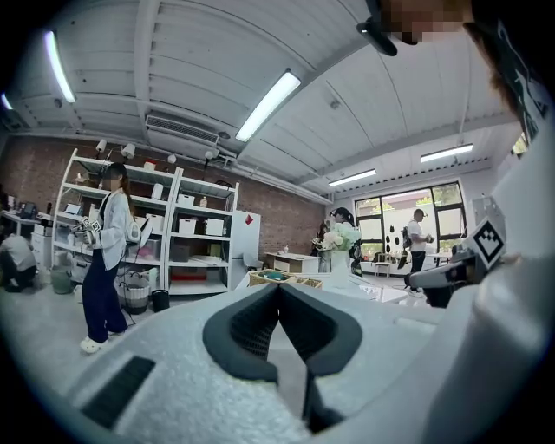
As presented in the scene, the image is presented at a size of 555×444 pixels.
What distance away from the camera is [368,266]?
142.65 inches

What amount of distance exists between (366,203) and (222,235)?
473.7cm

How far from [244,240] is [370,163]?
11.184ft

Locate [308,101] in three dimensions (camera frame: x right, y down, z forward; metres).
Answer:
(0.419, -1.649, 1.454)

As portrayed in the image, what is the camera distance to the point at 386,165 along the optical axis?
2636 mm

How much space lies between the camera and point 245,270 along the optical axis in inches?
87.13

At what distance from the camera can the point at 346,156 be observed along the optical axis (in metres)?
2.610

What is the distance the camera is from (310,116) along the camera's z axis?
1.714 m

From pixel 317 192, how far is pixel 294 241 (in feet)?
7.255

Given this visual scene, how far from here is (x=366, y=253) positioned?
403.0cm

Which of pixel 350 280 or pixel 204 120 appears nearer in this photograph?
pixel 350 280

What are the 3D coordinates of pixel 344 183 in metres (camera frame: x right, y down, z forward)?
(2.189, -1.180, 3.987)

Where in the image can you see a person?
[108,251]

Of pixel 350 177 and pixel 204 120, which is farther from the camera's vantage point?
pixel 350 177

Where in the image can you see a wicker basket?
(278, 278)

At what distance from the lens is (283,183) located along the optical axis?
3.325 m

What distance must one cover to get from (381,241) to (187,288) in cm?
529.2

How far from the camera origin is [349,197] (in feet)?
15.046

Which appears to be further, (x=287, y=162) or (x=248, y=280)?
(x=287, y=162)
